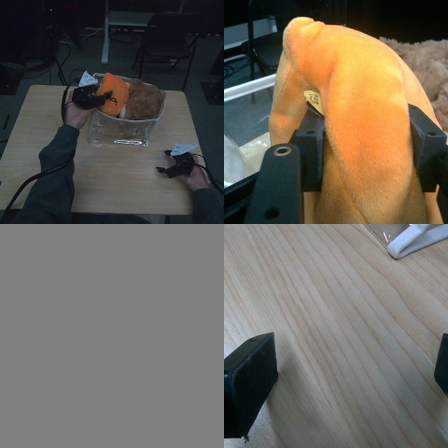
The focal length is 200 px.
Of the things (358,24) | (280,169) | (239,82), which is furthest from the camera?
(239,82)

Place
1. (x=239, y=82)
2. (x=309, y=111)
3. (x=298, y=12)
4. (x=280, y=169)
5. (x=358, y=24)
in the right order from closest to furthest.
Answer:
(x=280, y=169), (x=309, y=111), (x=298, y=12), (x=358, y=24), (x=239, y=82)

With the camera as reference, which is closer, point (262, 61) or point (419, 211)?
point (419, 211)

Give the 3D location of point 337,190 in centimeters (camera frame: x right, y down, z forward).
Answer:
(0.1, 3.0, 7.7)

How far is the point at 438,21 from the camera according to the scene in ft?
3.772

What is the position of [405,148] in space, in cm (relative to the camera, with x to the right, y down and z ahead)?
(2.7, 1.4, 7.8)

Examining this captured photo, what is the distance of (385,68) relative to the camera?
8.9 centimetres

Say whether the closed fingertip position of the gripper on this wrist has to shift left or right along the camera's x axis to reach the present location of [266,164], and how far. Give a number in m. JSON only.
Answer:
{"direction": "left", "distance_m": 0.036}

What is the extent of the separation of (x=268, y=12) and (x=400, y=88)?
0.956 m

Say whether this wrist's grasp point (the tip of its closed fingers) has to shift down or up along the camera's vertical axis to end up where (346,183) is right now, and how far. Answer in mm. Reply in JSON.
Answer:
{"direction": "down", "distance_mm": 19}

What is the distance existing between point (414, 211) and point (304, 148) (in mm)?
47

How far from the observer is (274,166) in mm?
66

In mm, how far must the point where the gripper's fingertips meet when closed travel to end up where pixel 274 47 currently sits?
1144

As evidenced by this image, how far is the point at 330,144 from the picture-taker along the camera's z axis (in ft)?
0.266

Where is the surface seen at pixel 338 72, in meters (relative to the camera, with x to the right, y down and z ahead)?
(0.001, -0.017, 0.089)

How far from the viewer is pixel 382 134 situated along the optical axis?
7.9cm

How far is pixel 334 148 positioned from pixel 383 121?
0.86 inches

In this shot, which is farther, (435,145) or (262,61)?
(262,61)

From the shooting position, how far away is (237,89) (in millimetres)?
218

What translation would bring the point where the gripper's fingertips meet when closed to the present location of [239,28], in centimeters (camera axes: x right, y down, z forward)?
(-74.6, -64.2, 144.5)

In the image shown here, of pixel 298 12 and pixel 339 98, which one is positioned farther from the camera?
pixel 298 12

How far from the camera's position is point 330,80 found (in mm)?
89

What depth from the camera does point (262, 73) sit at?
42.30 inches

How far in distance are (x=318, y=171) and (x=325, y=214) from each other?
0.053 feet

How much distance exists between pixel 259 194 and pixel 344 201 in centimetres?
3.3

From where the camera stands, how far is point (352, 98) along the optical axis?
0.084m
